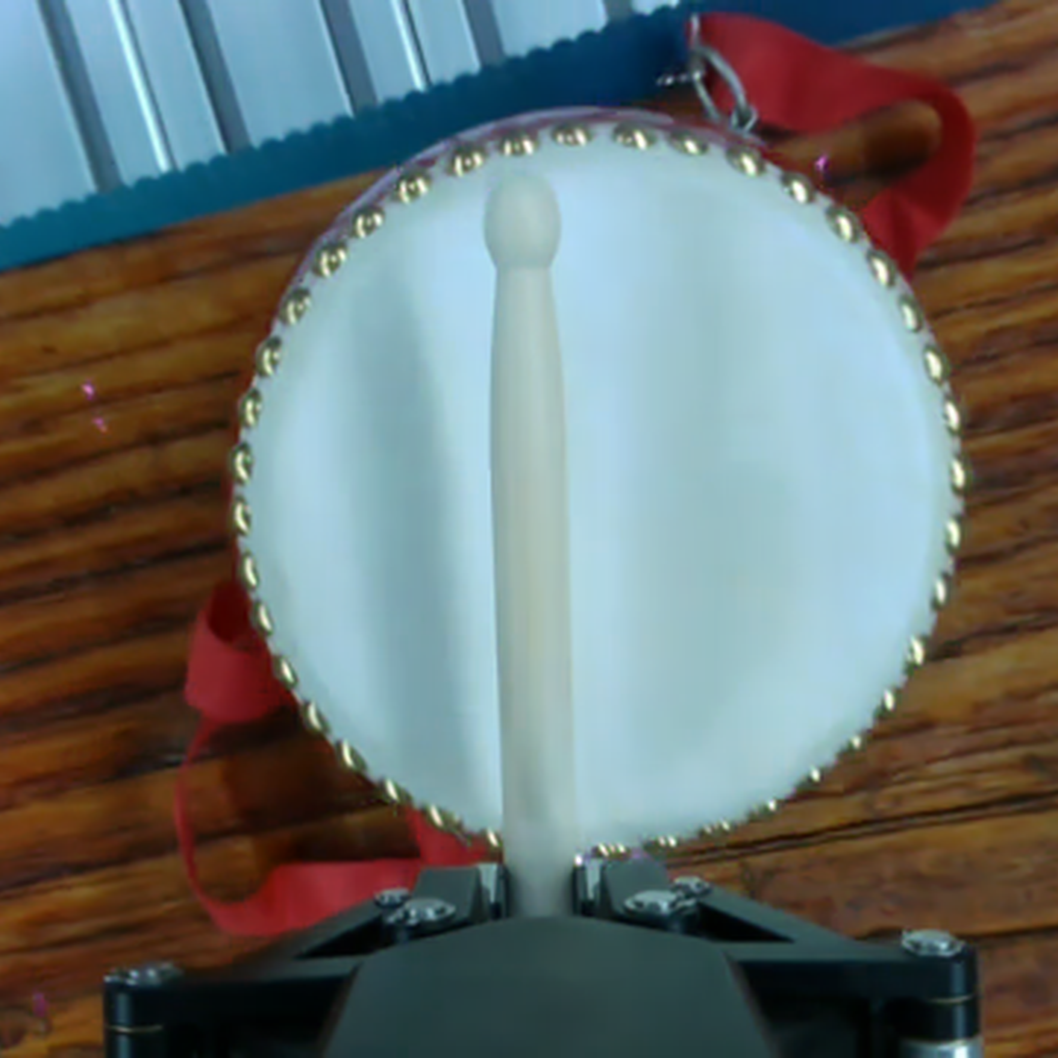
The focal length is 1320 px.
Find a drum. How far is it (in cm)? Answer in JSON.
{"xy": [762, 421], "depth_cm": 29.1}
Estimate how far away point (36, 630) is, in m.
0.41
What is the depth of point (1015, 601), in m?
0.41
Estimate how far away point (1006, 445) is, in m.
0.41
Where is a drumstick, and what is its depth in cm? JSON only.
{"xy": [521, 207], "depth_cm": 26.7}
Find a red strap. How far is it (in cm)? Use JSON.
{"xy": [815, 89], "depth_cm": 36.6}
